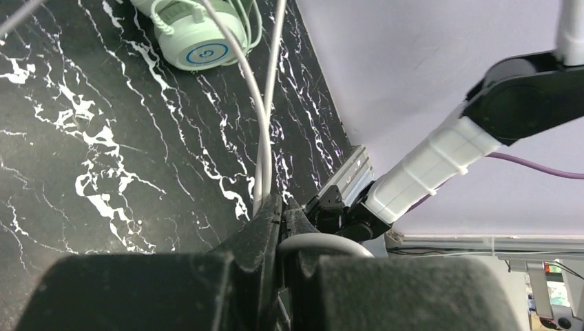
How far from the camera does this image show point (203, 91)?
16.25 inches

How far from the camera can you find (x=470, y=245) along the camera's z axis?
2.337ft

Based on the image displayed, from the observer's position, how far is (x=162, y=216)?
0.342 meters

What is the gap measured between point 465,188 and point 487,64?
10.92 inches

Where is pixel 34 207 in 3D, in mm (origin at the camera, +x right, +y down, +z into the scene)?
(-219, 34, 255)

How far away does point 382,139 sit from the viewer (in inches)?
29.17

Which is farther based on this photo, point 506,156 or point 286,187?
point 506,156

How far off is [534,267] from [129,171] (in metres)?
0.824

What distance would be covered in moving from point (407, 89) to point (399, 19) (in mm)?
142

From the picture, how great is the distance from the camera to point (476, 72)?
1.860ft

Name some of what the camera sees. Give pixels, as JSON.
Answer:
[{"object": "cable", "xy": [265, 124]}]

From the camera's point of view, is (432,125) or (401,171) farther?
(432,125)

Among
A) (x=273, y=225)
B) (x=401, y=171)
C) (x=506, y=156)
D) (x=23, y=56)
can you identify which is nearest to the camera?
(x=273, y=225)

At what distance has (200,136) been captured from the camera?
0.398 meters

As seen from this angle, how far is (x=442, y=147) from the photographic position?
359 millimetres

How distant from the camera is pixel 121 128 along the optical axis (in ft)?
1.054

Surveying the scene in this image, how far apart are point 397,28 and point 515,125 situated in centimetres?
38.8

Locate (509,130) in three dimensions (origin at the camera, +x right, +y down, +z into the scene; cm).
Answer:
(22.9, -3.9, 30.3)
